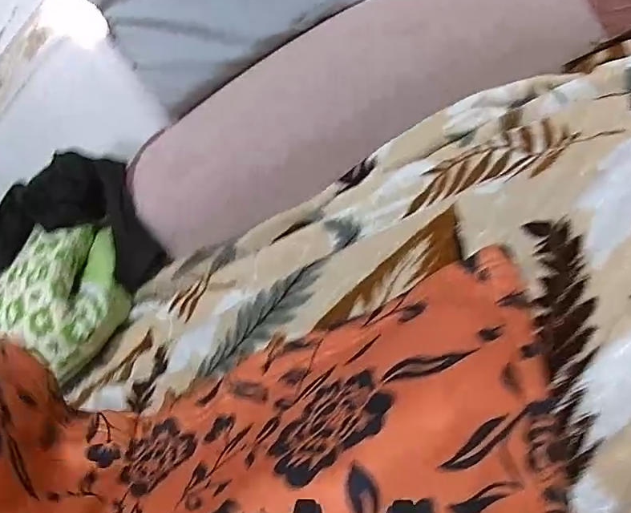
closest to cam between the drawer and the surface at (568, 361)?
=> I can't find the drawer in this picture.
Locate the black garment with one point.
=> (58, 212)
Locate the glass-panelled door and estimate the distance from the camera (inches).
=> I can't find the glass-panelled door in this picture.
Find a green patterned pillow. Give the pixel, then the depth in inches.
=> (43, 307), 22.9 inches
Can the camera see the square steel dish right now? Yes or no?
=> no
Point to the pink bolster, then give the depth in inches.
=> (339, 83), 21.7 inches
